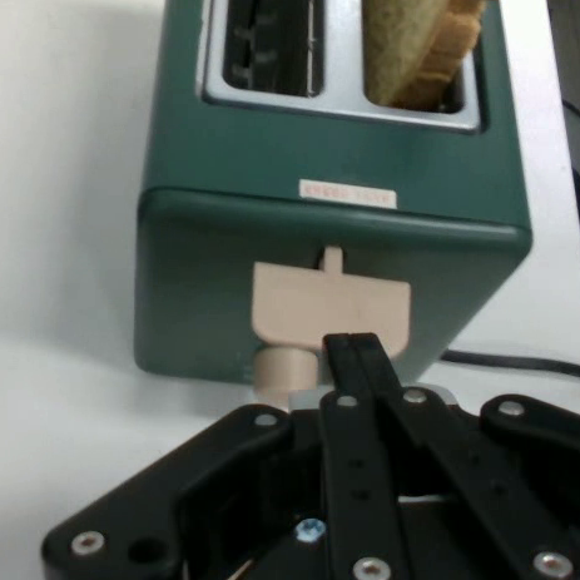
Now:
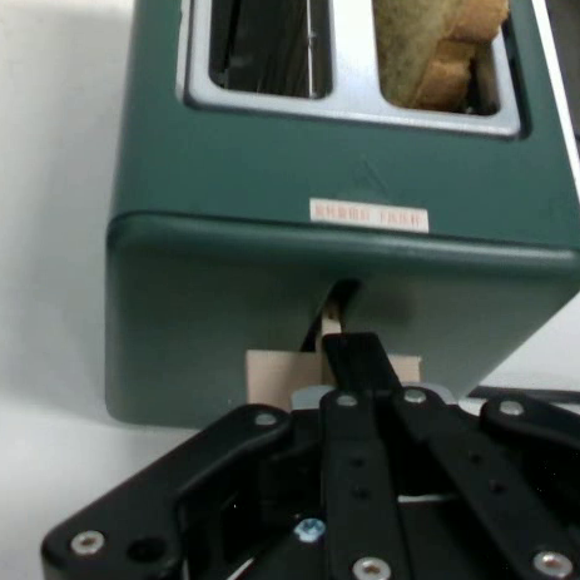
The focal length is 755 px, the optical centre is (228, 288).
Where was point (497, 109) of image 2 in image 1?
[461, 108]
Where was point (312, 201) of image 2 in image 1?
[302, 181]
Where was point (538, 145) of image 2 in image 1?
[493, 138]
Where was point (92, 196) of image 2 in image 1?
[125, 175]
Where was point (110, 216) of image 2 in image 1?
[141, 190]
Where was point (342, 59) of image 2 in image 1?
[334, 65]
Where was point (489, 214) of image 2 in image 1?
[447, 195]
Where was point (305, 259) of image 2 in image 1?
[295, 229]
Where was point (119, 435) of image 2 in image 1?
[145, 382]
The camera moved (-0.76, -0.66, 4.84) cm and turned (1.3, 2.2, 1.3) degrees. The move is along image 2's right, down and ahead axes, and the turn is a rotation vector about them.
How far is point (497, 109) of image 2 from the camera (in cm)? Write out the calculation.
In image 1: (461, 108)
Lens distortion: small
Without the rotation = (461, 108) rotated by (-1.3, -2.2, -1.3) degrees = (425, 123)
Parallax in x = 425 - 497 = -72 px
Pixels from centre = 425 - 228 = 197 px
Depth = (focal length * move right - pixels from centre * move ahead) / parallax = (755 * (-0.76) - 197 * 4.84) / (-72) = (-573.8 - 953.48) / (-72) = -1527.28 / (-72) = 21.2 cm
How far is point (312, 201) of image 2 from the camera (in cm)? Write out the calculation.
In image 1: (302, 181)
Lens distortion: small
Without the rotation = (302, 181) rotated by (-1.3, -2.2, -1.3) degrees = (270, 197)
Parallax in x = 270 - 312 = -42 px
Pixels from centre = 270 - 228 = 42 px
Depth = (focal length * move right - pixels from centre * move ahead) / parallax = (755 * (-0.76) - 42 * 4.84) / (-42) = (-573.8 - 203.28) / (-42) = -777.08 / (-42) = 18.5 cm
